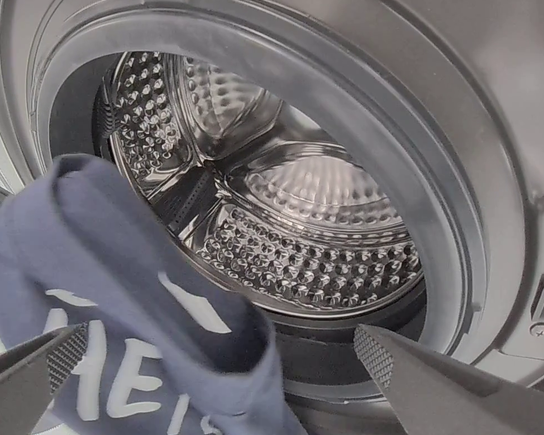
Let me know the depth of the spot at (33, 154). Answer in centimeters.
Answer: Roughly 20.8 centimeters.
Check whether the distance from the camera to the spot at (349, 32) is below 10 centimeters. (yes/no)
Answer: Yes
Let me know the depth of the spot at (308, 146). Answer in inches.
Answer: It's roughly 16.8 inches from the lens.
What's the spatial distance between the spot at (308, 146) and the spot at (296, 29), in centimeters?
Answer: That's roughly 36.5 centimeters.
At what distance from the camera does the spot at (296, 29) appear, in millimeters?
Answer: 70 millimeters or so.
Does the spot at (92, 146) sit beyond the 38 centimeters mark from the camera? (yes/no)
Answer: No
